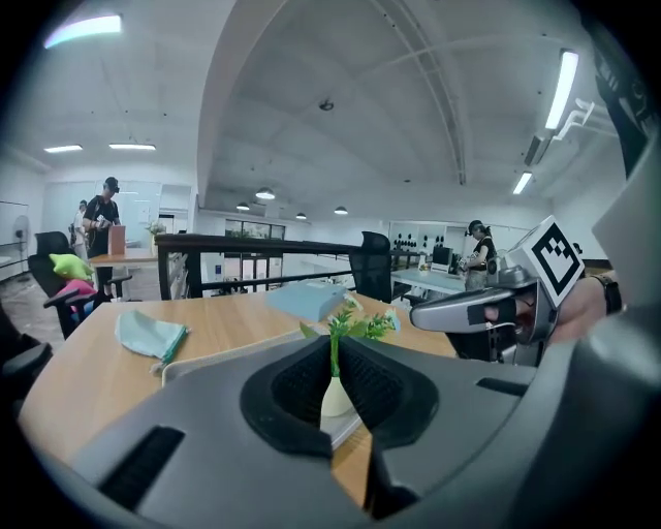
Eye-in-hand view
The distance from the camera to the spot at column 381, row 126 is 2.67 metres.
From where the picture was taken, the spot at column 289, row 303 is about 0.57 metres away.
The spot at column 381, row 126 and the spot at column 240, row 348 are 4.11 metres apart.
